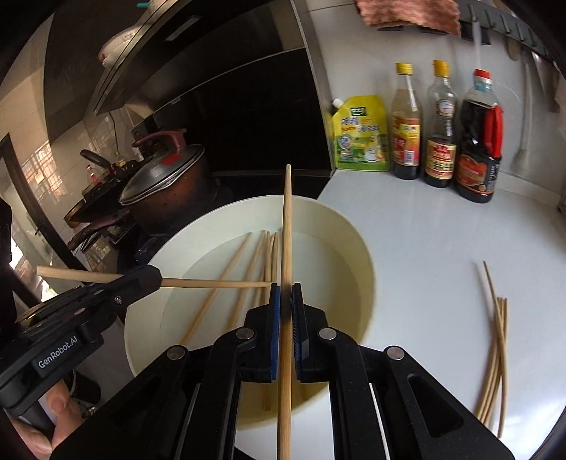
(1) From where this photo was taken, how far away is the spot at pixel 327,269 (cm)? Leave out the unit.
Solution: 26.1
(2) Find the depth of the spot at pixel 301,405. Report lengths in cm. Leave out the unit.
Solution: 11.3
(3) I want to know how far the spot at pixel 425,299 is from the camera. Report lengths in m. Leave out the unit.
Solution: 0.219
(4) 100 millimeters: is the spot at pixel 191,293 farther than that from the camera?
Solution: yes
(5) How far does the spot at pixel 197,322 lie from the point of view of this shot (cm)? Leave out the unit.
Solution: 24.1
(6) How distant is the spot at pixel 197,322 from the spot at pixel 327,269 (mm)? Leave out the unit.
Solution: 174
